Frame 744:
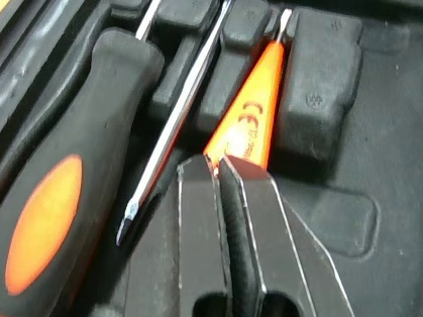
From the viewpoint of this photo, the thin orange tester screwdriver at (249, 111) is 112 mm away.
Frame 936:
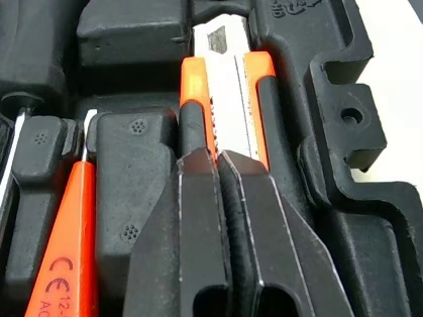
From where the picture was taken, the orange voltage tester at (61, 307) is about 81 mm away.
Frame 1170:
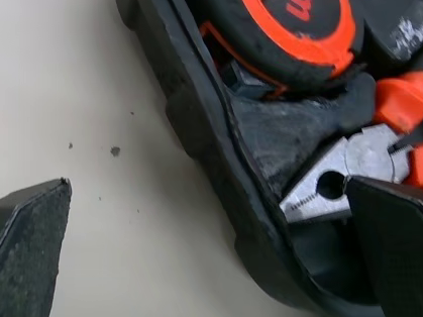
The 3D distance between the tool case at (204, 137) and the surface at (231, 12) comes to 33 mm.
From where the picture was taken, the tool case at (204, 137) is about 108 mm away.
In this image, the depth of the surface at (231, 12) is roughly 106 mm.
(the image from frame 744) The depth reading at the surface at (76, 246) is 90 mm.
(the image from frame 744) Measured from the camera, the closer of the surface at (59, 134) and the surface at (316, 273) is the surface at (316, 273).
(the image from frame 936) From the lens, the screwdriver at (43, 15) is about 130 mm away.
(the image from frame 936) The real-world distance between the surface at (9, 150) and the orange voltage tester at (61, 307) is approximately 51 mm.
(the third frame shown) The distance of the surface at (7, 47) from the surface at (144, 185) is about 56 mm.
